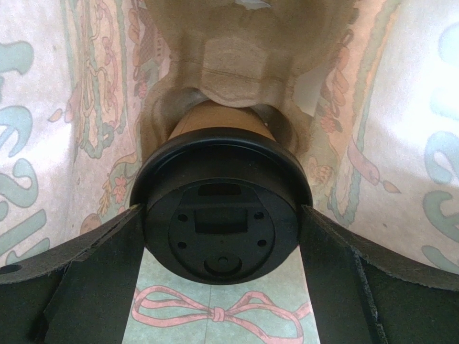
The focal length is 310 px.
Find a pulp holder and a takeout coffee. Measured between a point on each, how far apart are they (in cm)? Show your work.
Pulp holder: pixel (236, 64), depth: about 17.8 cm
Takeout coffee: pixel (222, 216), depth: about 13.3 cm
Difference across the image: about 8.2 cm
Depth difference = 17.8 - 13.3 = 4.5 cm
Total distance = sqrt(difference across the image^2 + depth difference^2) = sqrt(8.2^2 + 4.5^2) = 9.4 cm
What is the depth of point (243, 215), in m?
0.133
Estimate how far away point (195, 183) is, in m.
0.120
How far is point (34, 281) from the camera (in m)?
0.062
